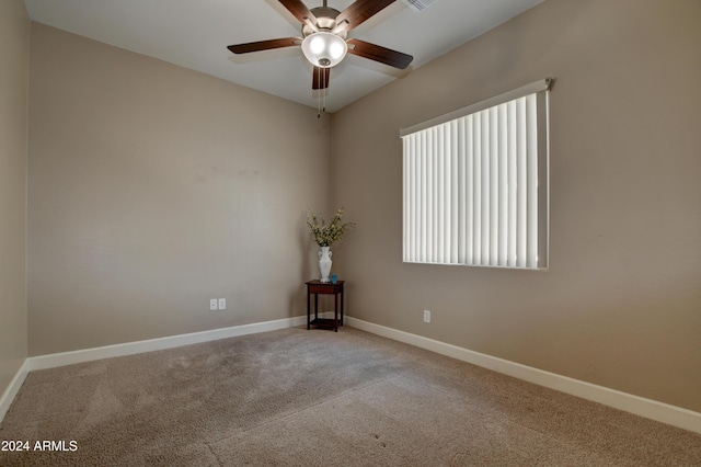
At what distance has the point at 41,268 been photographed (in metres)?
2.82

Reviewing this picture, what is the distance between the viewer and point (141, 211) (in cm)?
330

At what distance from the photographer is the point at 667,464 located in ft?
5.22

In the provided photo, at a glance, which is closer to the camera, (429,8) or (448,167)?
(429,8)

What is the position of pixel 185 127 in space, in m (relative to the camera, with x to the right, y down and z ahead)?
(-1.80, -1.15, 3.57)

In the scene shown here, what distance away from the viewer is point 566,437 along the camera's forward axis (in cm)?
180

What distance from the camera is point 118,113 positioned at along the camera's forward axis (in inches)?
125

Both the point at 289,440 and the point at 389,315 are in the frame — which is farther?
the point at 389,315

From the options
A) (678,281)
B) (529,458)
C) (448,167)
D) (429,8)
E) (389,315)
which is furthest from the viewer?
(389,315)

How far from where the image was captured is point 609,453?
1673mm

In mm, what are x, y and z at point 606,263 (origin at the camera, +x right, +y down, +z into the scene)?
(1712, 202, 2195)

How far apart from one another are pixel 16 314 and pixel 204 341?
1.56 m

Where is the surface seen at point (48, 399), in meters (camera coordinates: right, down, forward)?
(-2.06, 1.13, 2.23)

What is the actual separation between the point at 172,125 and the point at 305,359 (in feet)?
9.12

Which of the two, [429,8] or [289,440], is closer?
[289,440]

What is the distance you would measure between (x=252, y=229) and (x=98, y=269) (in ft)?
5.09

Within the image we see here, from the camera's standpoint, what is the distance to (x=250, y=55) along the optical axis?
2.66 m

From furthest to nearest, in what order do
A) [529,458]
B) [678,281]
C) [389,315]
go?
[389,315] > [678,281] > [529,458]

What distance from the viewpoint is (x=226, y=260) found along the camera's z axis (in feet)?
12.5

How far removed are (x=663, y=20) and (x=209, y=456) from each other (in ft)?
11.7

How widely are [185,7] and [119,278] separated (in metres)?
2.48

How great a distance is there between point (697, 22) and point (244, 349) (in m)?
4.15

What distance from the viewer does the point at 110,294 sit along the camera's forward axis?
3.11 m
